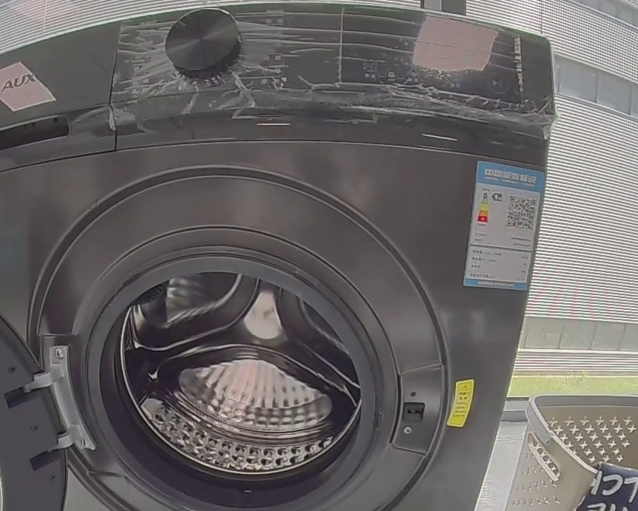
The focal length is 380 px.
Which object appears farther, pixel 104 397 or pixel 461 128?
pixel 104 397

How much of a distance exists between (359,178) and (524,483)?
2.059 feet

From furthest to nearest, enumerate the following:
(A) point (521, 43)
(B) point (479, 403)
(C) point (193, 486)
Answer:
(C) point (193, 486), (B) point (479, 403), (A) point (521, 43)

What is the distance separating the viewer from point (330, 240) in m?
0.337

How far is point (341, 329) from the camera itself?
349 mm

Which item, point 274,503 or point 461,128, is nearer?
point 461,128

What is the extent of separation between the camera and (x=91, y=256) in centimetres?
34.2

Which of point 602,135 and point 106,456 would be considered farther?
point 602,135

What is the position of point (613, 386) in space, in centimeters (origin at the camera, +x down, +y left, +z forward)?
(45.3, -119.6, 124.0)

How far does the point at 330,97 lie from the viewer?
1.015 feet

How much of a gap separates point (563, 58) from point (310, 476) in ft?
4.474

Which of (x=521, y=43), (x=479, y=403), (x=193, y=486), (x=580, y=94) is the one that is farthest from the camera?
(x=580, y=94)

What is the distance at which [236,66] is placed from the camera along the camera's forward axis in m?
0.307

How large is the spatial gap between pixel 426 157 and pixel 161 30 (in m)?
0.247

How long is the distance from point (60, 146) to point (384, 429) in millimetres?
419

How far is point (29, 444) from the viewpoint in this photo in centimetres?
30.6

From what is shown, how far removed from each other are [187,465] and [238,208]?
340mm

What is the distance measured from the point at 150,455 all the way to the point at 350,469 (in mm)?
254

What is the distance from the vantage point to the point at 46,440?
321 millimetres

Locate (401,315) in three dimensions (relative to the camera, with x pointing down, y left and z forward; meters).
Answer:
(0.053, -0.076, 0.347)

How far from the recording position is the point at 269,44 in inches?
12.15

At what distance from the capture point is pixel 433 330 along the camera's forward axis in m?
0.346

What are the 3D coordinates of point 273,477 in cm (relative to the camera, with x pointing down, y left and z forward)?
(27.6, 6.1, 42.8)
